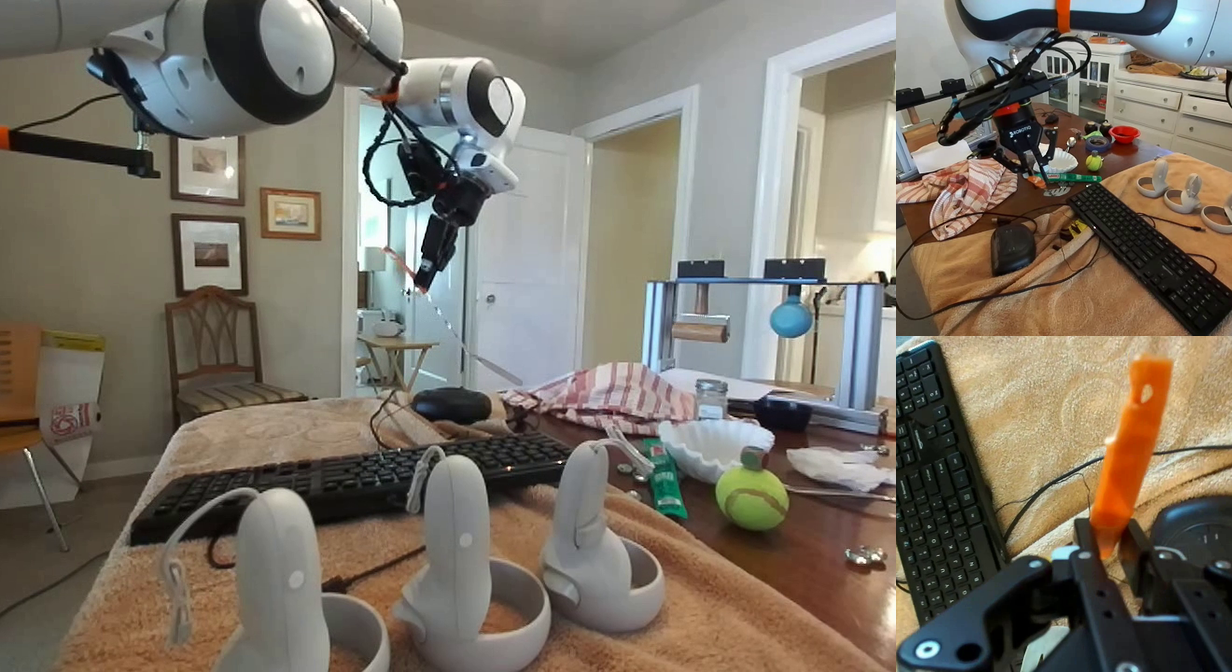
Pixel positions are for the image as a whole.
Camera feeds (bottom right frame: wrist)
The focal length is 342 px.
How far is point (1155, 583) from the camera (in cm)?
12.1
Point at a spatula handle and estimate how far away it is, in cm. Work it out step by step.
Pixel: (1130, 452)
Edge pixels: (1106, 450), (1149, 462)
Span in pixels = √((1149 − 1106)² + (462 − 450)²) = 45 px
Physical span ≈ 1.7 cm
Depth = focal length × physical span ÷ span in pixels = 342 × 1.7 ÷ 45 = 12.9 cm
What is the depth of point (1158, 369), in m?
0.110
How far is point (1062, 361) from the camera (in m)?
0.411
